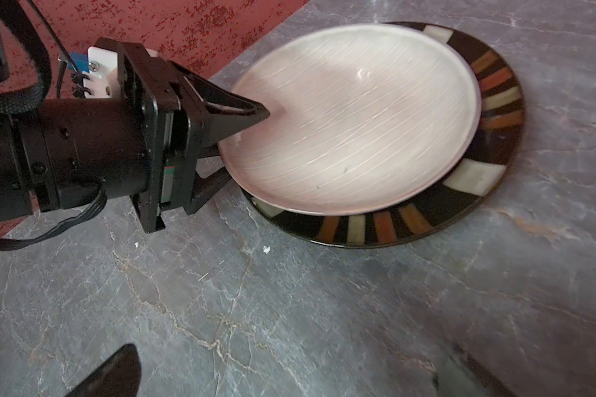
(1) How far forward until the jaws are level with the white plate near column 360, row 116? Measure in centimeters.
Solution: 19.3
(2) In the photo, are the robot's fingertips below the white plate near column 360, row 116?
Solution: yes
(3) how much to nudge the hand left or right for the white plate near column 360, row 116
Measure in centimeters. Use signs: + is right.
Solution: 6.9
